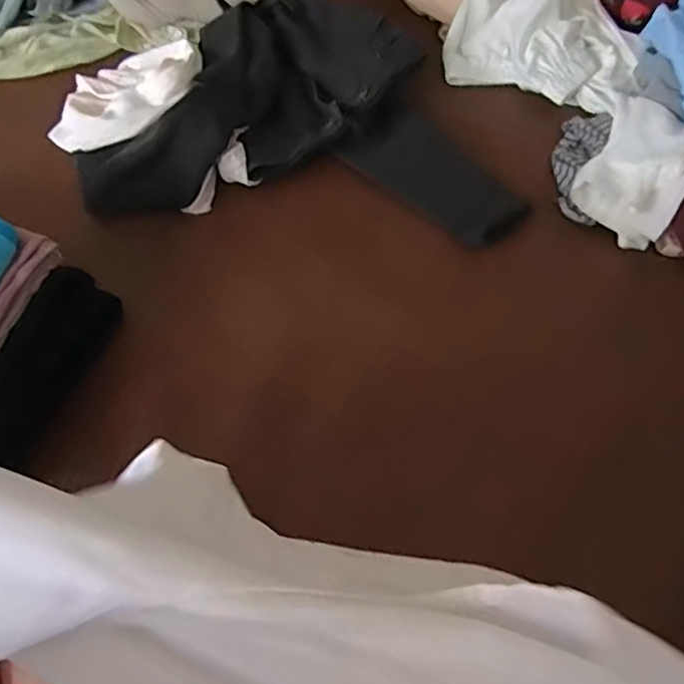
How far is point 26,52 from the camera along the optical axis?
0.934 m

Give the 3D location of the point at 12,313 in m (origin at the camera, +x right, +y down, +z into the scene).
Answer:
(-0.308, -0.027, 0.553)

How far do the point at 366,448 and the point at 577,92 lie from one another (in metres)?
0.594

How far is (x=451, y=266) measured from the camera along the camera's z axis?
0.757 meters

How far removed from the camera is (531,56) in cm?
85.5

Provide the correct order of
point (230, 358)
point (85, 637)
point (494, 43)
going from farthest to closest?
1. point (494, 43)
2. point (230, 358)
3. point (85, 637)

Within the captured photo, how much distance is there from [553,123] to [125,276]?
24.67 inches

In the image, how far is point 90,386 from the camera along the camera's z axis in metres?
0.626

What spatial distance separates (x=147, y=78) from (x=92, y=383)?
437mm

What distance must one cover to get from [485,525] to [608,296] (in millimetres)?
317

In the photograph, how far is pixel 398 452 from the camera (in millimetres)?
756

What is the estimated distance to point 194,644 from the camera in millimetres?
283

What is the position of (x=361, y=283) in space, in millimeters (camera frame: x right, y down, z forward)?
(25, -75, 748)

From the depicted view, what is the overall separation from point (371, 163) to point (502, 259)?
8.28 inches

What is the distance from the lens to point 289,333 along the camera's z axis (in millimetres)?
728

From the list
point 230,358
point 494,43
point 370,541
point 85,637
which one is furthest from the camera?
point 494,43

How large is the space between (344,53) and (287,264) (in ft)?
1.071

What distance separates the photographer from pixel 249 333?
28.07 inches

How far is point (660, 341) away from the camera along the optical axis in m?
0.687

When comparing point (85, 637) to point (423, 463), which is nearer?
point (85, 637)

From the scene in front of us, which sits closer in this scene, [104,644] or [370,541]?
[104,644]

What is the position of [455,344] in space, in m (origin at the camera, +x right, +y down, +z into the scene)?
(0.148, 0.003, 0.765)

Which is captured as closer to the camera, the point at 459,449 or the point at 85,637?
the point at 85,637
